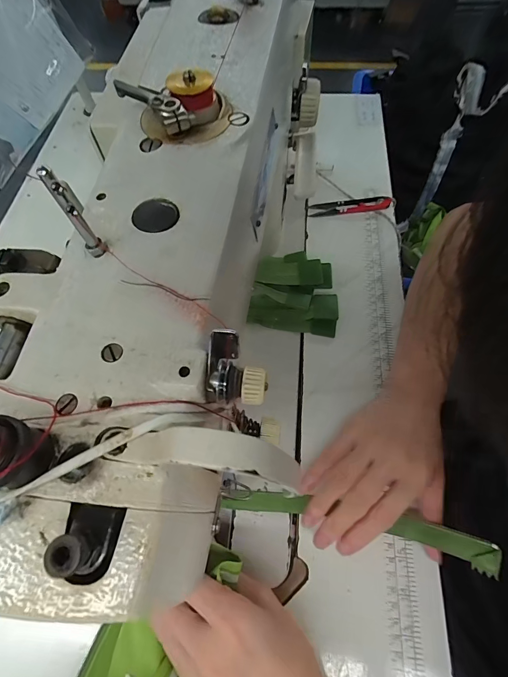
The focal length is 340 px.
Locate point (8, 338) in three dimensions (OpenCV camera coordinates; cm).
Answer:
(-10.7, 0.0, 14.7)

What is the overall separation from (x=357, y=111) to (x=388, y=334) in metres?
0.40

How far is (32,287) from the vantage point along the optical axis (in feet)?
0.47

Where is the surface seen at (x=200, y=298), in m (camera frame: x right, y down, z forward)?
(-0.022, -0.016, 0.136)

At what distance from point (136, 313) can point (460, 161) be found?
717 millimetres

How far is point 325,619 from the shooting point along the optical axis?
26.0 centimetres

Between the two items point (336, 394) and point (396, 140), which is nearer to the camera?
point (336, 394)

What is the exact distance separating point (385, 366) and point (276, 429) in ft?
0.65

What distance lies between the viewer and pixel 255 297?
39.4cm

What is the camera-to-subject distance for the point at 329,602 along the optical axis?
26.5 centimetres

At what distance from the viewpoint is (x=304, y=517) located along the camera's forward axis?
0.868ft

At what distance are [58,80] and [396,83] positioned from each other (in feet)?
1.79

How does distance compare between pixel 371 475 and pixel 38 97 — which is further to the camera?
pixel 38 97

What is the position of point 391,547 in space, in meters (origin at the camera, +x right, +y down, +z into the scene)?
(0.113, 0.173, 0.278)

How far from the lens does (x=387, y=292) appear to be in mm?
390

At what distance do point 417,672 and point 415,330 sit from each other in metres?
0.27

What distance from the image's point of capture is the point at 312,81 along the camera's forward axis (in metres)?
0.32

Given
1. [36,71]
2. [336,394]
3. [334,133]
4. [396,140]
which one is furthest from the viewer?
[396,140]

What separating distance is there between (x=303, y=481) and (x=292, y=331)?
15.4cm

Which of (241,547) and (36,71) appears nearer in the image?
(241,547)

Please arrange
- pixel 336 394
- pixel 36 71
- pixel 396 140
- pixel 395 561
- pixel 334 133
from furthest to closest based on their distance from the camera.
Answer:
pixel 396 140 > pixel 334 133 > pixel 36 71 > pixel 336 394 > pixel 395 561

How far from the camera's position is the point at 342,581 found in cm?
27.1

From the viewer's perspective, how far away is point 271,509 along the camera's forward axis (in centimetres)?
29.1
